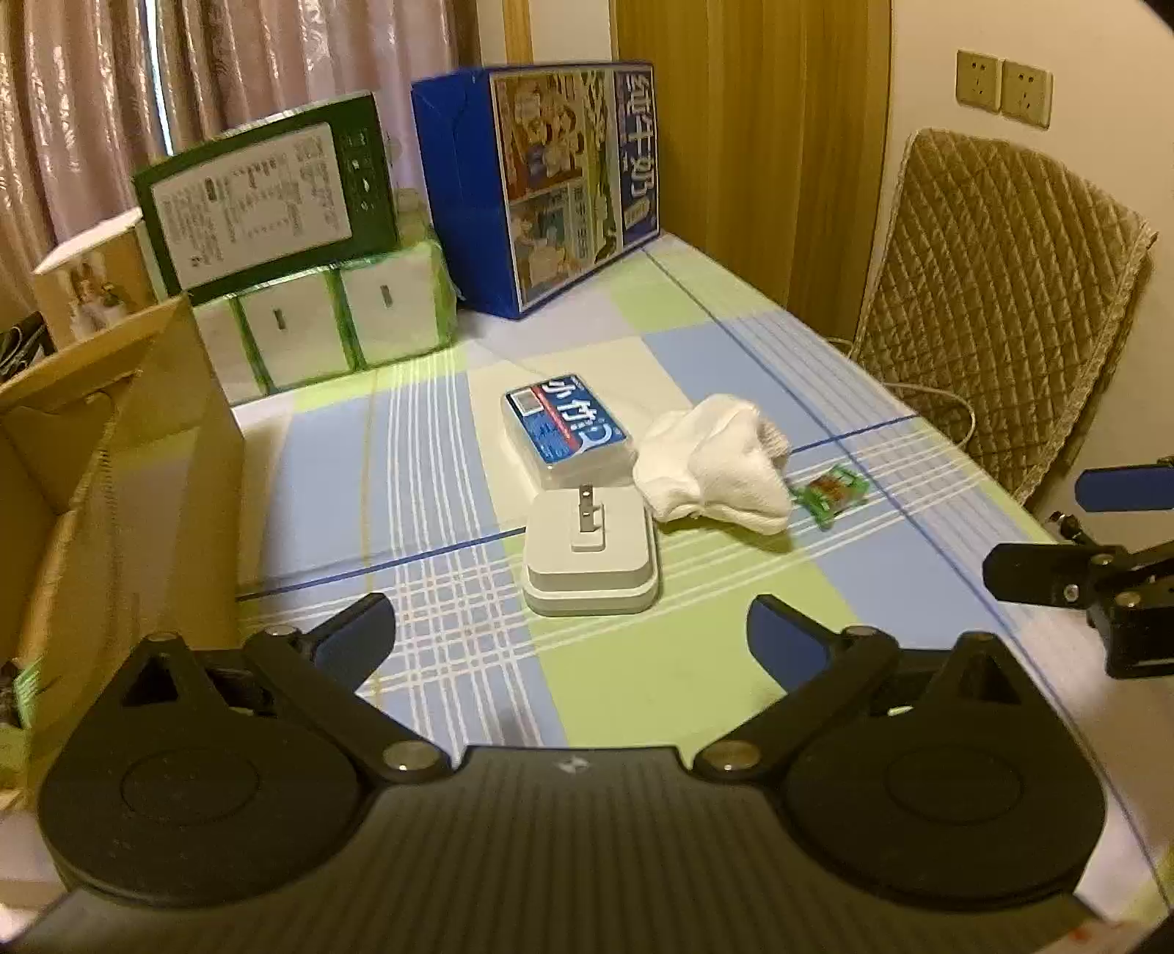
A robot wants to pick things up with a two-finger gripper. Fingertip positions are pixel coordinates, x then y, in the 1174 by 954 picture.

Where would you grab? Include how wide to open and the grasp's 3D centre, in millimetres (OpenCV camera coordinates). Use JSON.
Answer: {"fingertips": [[503, 556], [674, 546]], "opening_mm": 84, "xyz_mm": [8, 42, 263]}

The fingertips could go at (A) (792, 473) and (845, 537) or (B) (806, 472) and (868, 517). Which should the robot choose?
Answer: B

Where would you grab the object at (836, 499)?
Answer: [[804, 472], [853, 531]]

